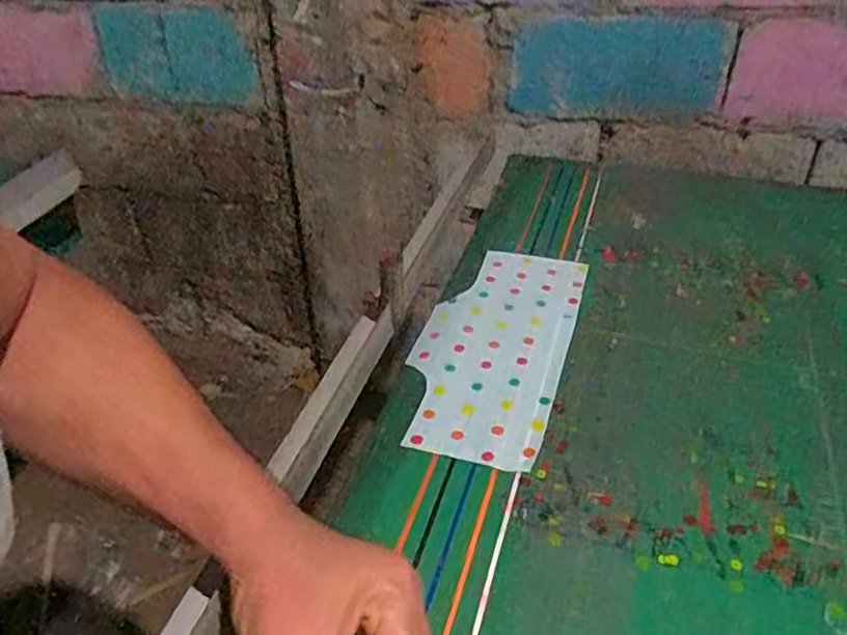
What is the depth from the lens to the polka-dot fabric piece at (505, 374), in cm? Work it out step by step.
Opposite edges: (512, 252), (461, 460)
Actual size across the line of sight: about 19.1 cm
Size in the image = sqrt((512 - 461)^2 + (460 - 252)^2) = 214 px
Focal length: about 690 px
Depth = focal length * actual size / size in the image = 690 * 19.1 / 214 = 61.6 cm
